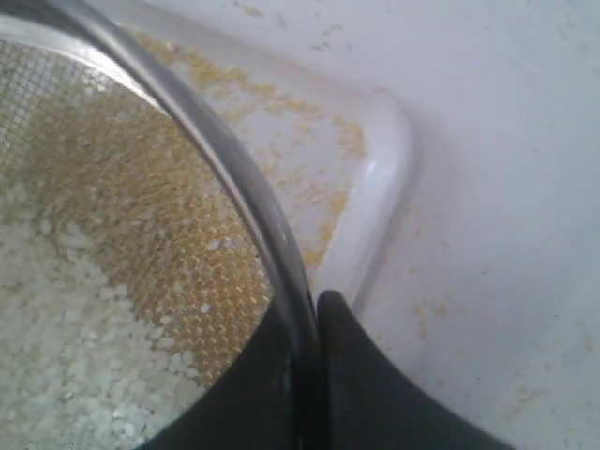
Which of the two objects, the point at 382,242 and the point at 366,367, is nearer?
the point at 366,367

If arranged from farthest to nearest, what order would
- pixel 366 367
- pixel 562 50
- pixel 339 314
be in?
pixel 562 50, pixel 339 314, pixel 366 367

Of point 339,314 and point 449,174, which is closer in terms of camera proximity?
point 339,314

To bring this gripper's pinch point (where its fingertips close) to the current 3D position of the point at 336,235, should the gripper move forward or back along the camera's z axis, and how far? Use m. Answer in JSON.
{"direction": "forward", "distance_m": 0.071}

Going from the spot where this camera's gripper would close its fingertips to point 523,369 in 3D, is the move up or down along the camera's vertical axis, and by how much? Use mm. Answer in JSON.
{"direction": "down", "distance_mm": 35}

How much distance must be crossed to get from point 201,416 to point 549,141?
0.170 meters

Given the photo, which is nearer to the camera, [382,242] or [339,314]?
[339,314]

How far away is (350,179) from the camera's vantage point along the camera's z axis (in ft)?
0.616

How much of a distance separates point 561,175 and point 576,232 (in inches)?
0.93

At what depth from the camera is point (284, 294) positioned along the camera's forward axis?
0.100 metres

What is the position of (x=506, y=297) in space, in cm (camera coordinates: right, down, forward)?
(8.6, 3.8, 19.2)

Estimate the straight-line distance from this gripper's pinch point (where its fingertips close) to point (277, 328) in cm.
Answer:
2.6

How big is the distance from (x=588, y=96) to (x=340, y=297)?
0.451 feet

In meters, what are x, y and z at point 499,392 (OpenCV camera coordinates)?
(0.085, 0.079, 0.198)

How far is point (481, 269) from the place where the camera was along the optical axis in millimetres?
191

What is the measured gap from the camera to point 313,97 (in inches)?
7.25

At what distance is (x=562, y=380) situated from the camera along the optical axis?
0.196 m

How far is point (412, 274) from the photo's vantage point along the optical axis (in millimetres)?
193

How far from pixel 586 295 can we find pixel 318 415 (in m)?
0.148

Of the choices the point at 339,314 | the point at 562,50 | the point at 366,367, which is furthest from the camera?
the point at 562,50

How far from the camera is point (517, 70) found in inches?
7.06

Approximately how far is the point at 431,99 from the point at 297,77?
2.10 inches

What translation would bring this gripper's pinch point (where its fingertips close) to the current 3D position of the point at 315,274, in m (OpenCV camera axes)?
(0.005, -0.005, 0.073)

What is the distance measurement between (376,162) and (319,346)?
0.350 ft

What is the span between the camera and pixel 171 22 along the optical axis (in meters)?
0.184

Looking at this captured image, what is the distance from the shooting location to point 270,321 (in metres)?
0.100

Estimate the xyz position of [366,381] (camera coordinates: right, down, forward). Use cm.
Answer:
(1.1, 2.9, 7.6)
